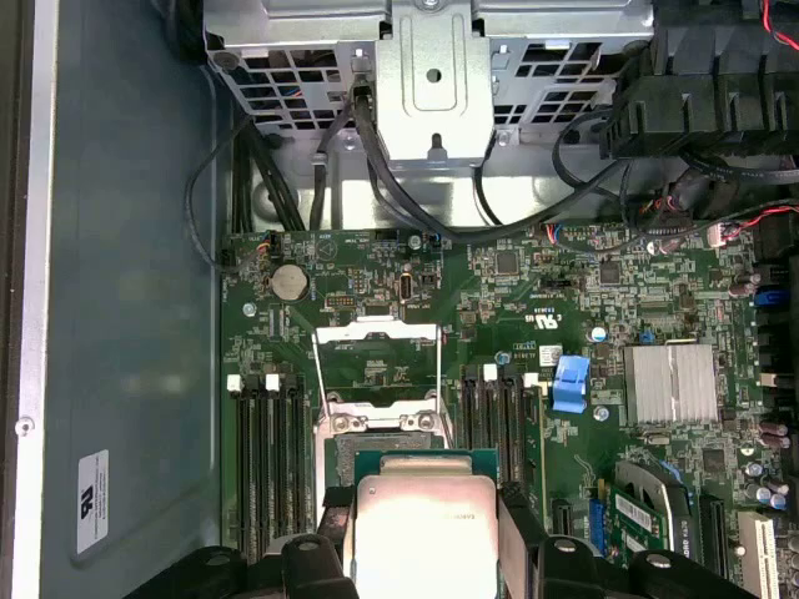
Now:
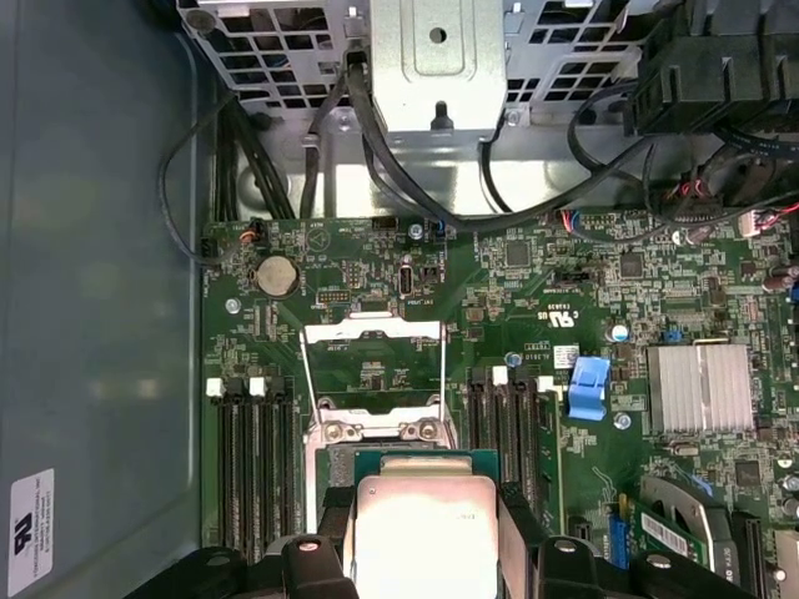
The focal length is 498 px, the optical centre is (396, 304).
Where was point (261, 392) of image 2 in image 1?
[276, 387]
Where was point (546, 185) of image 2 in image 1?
[533, 199]
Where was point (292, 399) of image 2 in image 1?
[303, 394]
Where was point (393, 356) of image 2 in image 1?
[395, 355]
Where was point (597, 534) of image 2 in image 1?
[578, 516]
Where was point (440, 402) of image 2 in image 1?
[436, 396]
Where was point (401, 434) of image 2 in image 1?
[401, 425]
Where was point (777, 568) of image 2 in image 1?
[738, 545]
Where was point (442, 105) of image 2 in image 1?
[437, 136]
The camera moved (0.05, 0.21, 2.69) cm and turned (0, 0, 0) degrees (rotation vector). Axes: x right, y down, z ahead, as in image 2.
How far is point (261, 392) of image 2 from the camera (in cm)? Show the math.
In image 1: (276, 387)
Lens distortion: small
Corrected for the turn = (276, 387) rotated by (0, 0, 0) degrees = (276, 387)
Shift in x = 276 - 261 = 15 px
Pixels from centre = 276 - 396 = -120 px
Depth = (focal length * move right - pixels from centre * move ahead) / shift = (498 * 0.05 - (-120) * 2.69) / 15 = (24.9 - (-322.8)) / 15 = 347.7 / 15 = 23.2 cm
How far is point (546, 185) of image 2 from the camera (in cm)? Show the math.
In image 1: (533, 199)
Lens distortion: small
Corrected for the turn = (533, 199) rotated by (0, 0, 0) degrees = (533, 199)
Shift in y = 199 - 185 = 14 px
Pixels from centre = 199 - 304 = -105 px
Depth = (focal length * move down - pixels from centre * move ahead) / shift = (498 * 0.21 - (-105) * 2.69) / 14 = (104.58 - (-282.45)) / 14 = 387.03 / 14 = 27.6 cm
